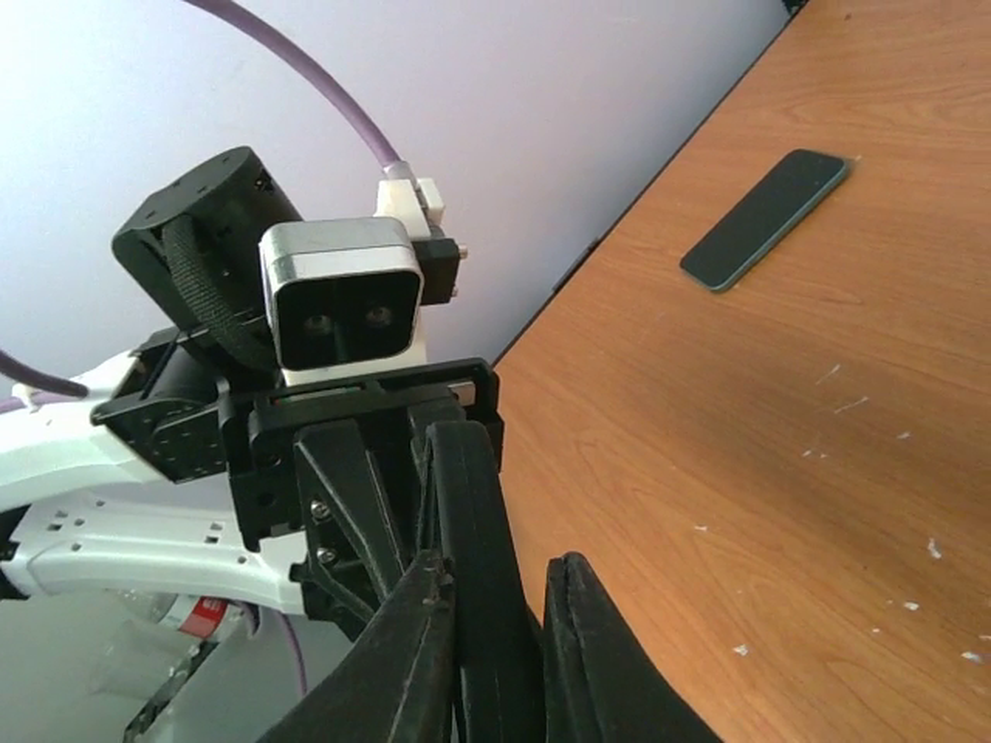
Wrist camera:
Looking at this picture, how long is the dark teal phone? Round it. 6 inches.
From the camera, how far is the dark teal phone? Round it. 20 inches.
